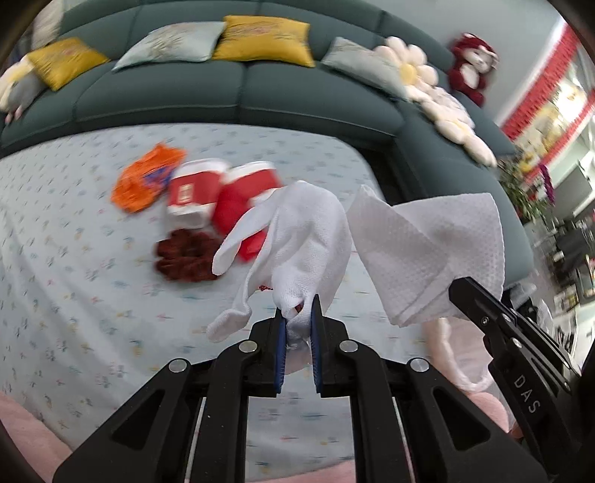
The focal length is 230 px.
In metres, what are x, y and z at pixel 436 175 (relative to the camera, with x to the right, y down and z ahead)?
(0.505, -0.239, 0.706)

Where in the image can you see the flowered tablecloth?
(91, 298)

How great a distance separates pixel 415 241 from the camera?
14.1 cm

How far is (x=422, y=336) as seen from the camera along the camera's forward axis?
29.2 cm

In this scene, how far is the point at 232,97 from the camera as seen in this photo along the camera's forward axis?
0.67 metres

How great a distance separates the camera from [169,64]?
58.4 cm

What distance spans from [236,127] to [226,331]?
0.42 meters

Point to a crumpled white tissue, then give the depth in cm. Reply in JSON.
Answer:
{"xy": [301, 238], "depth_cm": 11.5}

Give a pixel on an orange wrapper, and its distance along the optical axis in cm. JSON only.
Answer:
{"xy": [146, 178], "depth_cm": 28.3}

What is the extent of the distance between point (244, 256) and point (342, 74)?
99.7 cm

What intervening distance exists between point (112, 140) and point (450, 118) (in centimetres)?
135.3

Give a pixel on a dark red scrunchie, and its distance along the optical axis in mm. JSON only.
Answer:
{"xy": [184, 256], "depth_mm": 238}

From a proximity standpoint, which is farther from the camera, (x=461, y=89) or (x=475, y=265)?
(x=461, y=89)

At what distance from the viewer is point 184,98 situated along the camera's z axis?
0.61m

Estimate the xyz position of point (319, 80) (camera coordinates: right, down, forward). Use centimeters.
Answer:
(8.7, -63.3, 75.0)

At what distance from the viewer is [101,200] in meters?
0.26

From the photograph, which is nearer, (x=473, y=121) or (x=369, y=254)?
(x=369, y=254)

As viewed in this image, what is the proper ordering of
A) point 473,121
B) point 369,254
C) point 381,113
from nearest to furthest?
point 369,254 < point 381,113 < point 473,121

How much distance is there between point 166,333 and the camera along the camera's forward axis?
21.0 cm

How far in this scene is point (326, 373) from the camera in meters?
0.07

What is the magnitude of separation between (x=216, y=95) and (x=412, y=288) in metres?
0.82
